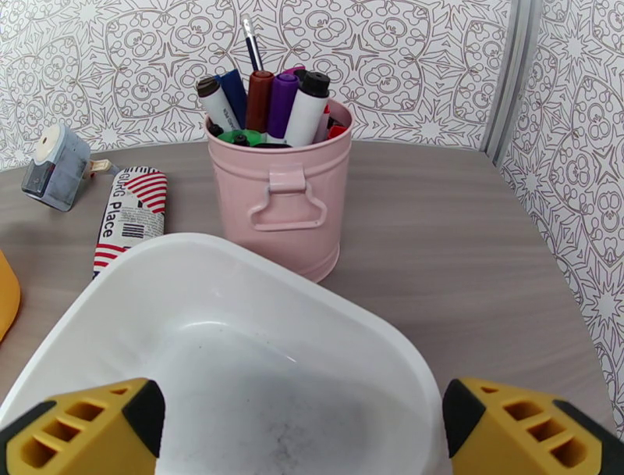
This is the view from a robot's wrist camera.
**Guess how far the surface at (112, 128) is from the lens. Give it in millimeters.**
About 400mm.

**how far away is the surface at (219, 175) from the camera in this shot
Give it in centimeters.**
18.5cm.

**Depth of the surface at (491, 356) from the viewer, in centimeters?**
19.6cm or so.

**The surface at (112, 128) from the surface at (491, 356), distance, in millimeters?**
I get 531mm.

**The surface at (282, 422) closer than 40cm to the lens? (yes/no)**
Yes

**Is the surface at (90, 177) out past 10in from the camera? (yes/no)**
Yes

